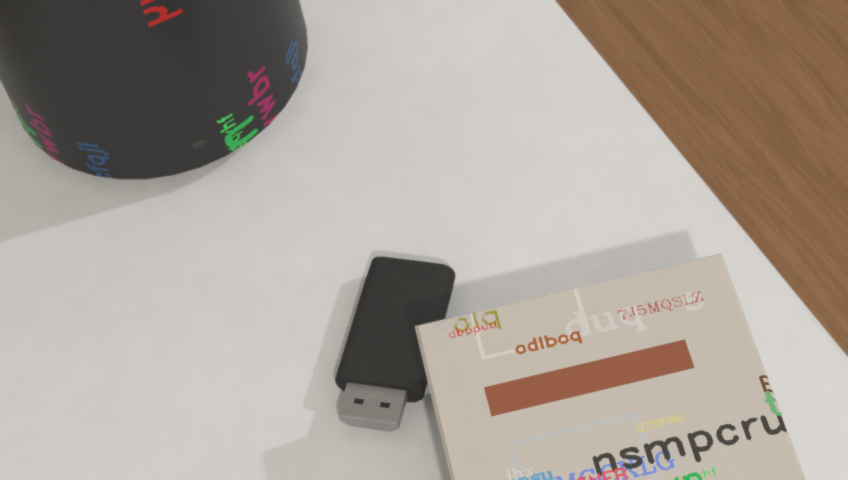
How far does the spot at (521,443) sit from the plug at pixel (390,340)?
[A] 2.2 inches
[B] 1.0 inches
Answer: [A] 2.2 inches
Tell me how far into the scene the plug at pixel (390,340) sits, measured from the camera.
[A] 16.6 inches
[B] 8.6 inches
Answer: [A] 16.6 inches
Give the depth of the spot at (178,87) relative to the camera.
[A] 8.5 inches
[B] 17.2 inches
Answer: [B] 17.2 inches
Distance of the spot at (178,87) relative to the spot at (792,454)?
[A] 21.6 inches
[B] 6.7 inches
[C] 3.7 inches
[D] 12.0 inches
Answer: [B] 6.7 inches
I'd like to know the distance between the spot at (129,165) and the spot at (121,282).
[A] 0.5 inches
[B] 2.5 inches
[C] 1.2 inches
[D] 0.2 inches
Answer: [C] 1.2 inches
